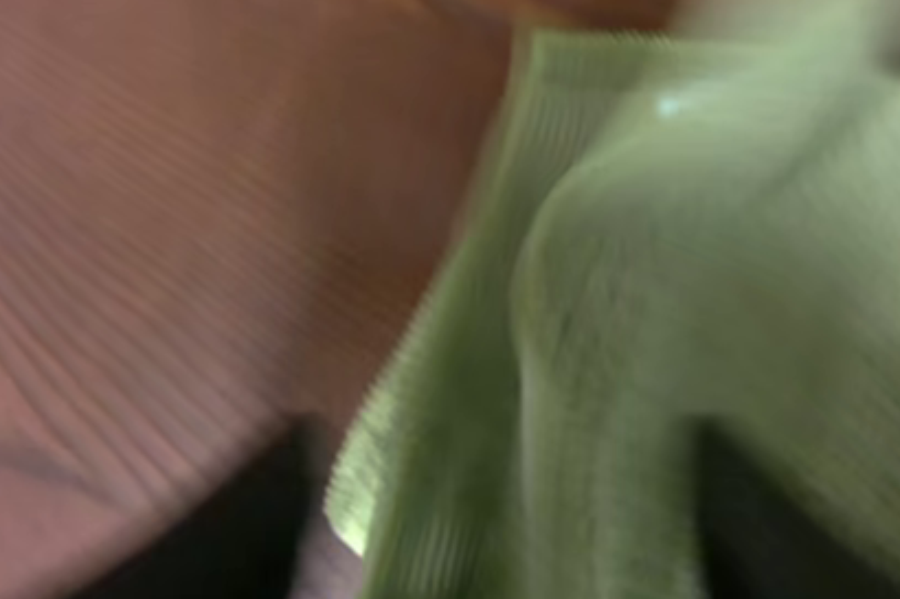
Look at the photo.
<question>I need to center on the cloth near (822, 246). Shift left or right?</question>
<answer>right</answer>
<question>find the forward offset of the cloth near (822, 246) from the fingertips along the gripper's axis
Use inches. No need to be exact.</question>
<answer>3</answer>
